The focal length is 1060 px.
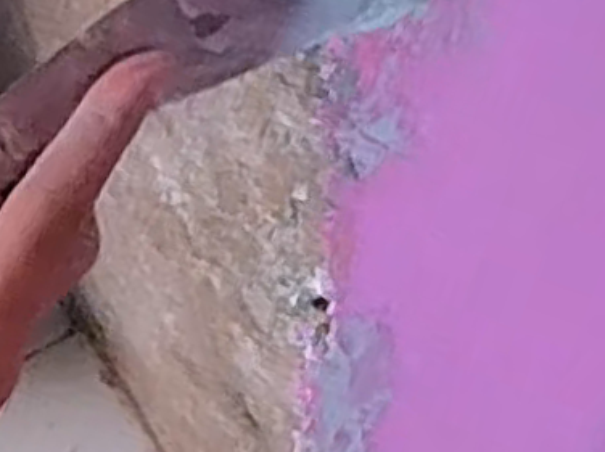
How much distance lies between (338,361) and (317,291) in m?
0.047

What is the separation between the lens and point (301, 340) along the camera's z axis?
41.4cm

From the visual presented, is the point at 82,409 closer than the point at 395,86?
No

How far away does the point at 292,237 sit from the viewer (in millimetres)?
365

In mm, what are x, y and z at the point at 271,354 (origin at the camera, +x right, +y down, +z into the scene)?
(-13, 53, 435)

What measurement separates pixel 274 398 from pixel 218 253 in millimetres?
69

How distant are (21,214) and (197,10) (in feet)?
0.215

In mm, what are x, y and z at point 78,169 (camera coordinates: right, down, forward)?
(-52, -13, 244)

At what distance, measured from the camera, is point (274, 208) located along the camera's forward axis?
1.187ft

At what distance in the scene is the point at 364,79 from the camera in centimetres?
30.4

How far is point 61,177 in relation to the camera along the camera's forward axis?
0.243m

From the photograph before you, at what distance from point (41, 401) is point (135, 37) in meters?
0.594

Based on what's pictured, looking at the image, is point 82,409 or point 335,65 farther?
point 82,409

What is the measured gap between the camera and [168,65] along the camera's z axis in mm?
256

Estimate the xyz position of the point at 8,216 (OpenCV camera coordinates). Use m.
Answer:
(-0.068, -0.002, 0.243)

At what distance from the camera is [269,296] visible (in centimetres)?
40.7

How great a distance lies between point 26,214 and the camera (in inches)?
9.46

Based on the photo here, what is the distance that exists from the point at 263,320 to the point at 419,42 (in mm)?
156

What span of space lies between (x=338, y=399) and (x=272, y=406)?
3.6 cm

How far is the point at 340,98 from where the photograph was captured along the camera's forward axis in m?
0.307
